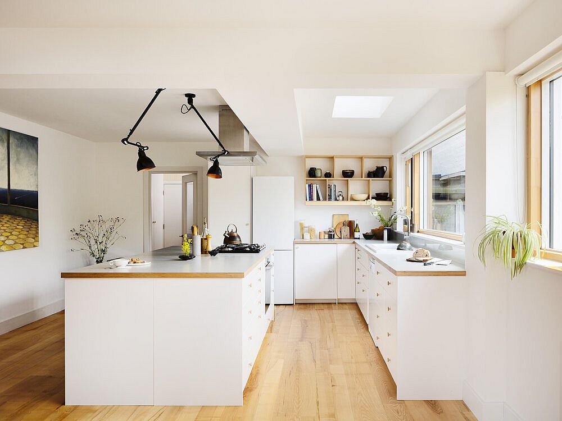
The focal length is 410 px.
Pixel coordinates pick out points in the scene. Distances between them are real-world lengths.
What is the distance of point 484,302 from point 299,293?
3379mm

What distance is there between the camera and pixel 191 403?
8.95 ft

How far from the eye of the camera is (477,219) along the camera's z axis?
259cm

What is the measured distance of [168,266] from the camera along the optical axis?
3057mm

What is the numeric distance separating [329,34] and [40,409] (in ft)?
9.81

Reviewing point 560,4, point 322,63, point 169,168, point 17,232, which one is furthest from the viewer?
point 169,168

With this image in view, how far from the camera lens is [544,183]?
2.35 meters

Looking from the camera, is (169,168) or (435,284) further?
(169,168)

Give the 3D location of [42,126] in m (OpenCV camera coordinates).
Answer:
(-2.90, -1.02, 5.06)

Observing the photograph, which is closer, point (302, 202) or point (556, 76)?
point (556, 76)

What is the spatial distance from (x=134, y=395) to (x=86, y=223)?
13.0 feet

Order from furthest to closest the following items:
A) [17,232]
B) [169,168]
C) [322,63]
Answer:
[169,168] → [17,232] → [322,63]

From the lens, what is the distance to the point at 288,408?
2.69m

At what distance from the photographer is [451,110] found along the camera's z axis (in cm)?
349

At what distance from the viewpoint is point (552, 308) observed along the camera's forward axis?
2.03 meters

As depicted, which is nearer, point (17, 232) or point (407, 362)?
point (407, 362)

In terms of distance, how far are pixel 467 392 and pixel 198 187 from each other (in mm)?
4548

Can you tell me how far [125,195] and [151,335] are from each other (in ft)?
13.0

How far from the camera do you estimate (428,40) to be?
2.49 metres

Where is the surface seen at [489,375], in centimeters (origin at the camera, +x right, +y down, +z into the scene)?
(126, 100, 250)

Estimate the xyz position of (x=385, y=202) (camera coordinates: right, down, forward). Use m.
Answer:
(1.54, -0.11, 6.09)

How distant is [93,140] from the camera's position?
19.8 ft

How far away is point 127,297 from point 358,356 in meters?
2.06
